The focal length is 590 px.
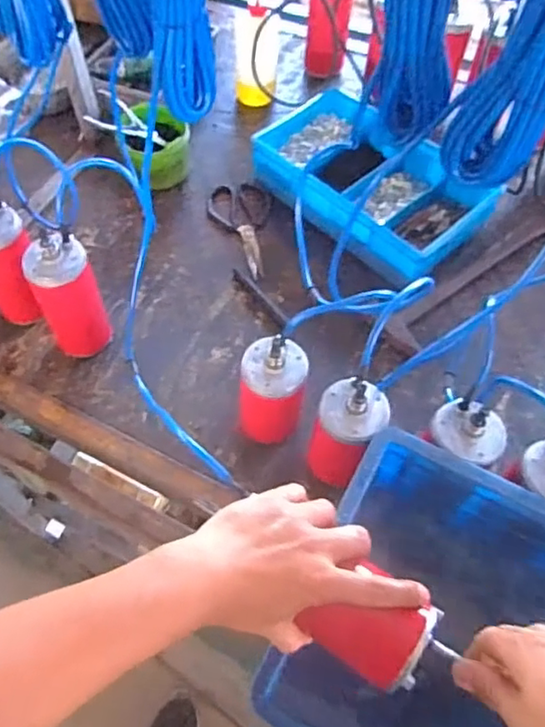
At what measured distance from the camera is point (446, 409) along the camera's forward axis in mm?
634

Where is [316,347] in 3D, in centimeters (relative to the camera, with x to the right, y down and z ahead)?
(5.7, -2.2, 81.8)

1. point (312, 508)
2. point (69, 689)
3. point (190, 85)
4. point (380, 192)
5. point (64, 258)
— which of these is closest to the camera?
point (69, 689)

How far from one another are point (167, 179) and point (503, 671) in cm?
82.4

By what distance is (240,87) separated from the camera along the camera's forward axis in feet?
3.518

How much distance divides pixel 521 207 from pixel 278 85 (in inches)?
18.92

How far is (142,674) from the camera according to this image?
47.05 inches

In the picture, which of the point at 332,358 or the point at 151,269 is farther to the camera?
the point at 151,269

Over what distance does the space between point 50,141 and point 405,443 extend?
32.48 inches

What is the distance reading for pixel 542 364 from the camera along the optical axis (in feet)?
2.812

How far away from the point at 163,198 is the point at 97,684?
2.533ft

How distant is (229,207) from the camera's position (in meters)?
0.958

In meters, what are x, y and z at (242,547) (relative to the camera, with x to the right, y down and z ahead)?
(-0.024, 0.135, 0.432)

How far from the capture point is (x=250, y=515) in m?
0.452

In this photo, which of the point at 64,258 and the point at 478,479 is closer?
the point at 478,479

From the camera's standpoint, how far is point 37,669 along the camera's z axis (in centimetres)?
34.1

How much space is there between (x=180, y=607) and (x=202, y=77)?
0.464 meters

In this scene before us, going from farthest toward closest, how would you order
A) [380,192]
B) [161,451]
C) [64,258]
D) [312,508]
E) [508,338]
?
[380,192], [508,338], [161,451], [64,258], [312,508]

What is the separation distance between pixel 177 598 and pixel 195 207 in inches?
27.60

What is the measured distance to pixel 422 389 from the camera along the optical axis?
804mm

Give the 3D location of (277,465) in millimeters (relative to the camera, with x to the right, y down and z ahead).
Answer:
(3, 128, 739)

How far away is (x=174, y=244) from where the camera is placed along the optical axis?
928mm
